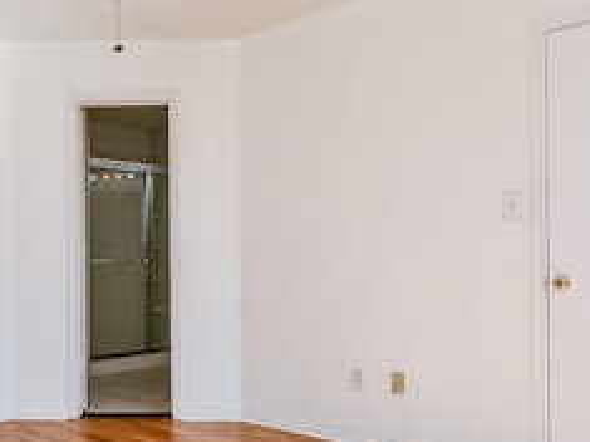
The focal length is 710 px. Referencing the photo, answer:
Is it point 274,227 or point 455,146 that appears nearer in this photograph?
point 455,146

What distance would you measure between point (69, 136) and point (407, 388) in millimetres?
2586

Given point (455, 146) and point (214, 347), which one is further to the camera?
point (214, 347)

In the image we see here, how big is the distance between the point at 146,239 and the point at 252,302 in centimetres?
303

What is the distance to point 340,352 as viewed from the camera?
4.20 m

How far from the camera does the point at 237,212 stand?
4.68m

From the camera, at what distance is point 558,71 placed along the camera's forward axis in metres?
3.54

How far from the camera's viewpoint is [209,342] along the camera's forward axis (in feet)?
15.0

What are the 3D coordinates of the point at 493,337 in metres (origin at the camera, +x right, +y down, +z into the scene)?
(0.94, 0.58, 3.66)

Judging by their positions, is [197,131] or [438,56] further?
[197,131]

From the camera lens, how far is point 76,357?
4.46m

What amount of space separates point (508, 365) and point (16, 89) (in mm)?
3380

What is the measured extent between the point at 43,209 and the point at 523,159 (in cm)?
284

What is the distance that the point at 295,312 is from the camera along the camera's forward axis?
4.40m

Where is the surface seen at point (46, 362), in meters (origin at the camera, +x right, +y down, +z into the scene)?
(-1.64, 0.93, 4.42)

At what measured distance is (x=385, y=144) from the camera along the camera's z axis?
13.4ft

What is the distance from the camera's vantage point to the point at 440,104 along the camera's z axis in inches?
153

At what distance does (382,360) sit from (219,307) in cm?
115

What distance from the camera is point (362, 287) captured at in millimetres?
4133

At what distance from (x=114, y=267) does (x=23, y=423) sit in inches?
110

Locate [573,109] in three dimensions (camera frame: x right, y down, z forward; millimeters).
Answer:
(1218, -493, 3485)
